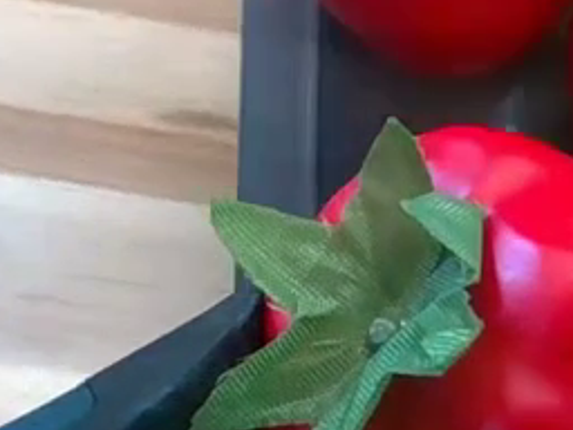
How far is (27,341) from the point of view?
18.8 cm

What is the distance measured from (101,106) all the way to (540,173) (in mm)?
131

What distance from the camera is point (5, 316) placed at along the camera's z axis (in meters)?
0.190

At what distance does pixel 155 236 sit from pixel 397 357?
0.385ft

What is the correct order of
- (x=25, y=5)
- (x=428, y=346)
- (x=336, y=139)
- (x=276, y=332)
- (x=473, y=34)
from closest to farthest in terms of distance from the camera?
(x=428, y=346)
(x=276, y=332)
(x=473, y=34)
(x=336, y=139)
(x=25, y=5)

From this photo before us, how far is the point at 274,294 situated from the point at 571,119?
0.111m

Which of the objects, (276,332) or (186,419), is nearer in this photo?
(186,419)

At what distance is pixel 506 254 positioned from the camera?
81 millimetres

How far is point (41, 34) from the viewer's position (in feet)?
0.644

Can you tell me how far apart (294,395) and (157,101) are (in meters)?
0.120

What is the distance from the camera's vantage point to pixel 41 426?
70 mm

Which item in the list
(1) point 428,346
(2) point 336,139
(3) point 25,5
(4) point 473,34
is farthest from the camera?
(3) point 25,5

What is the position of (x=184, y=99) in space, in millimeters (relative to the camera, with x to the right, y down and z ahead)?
(-24, -29, 189)

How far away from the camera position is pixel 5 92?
0.196 meters

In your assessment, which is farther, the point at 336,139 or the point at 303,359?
the point at 336,139

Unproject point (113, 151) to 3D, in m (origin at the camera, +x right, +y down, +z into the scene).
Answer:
(-0.041, -0.016, 0.191)

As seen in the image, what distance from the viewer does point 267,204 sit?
0.179 meters

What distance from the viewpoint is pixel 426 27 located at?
13.8 cm

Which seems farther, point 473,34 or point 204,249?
point 204,249

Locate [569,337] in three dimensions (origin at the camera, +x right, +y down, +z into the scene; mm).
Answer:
(31, 14, 77)

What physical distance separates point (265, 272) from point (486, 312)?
0.089ft

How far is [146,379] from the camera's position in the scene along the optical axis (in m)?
0.078
